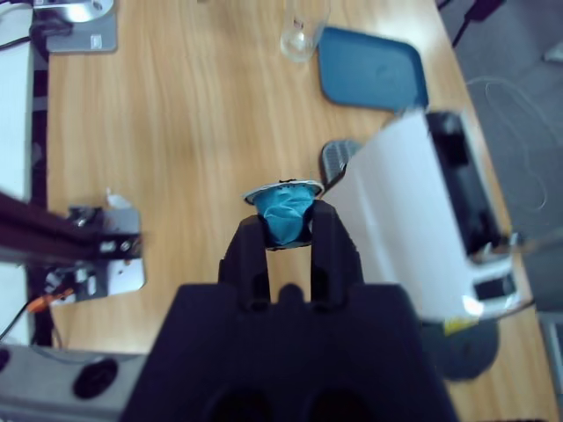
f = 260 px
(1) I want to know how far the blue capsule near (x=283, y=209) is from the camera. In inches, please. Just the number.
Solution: 4.3
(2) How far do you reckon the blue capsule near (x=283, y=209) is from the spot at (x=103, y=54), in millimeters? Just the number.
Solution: 482
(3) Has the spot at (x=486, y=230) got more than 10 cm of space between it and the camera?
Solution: yes
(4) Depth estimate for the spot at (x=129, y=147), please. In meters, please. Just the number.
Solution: 0.381
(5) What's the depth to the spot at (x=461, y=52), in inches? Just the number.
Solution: 70.4
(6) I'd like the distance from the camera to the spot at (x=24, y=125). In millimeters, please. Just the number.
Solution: 350
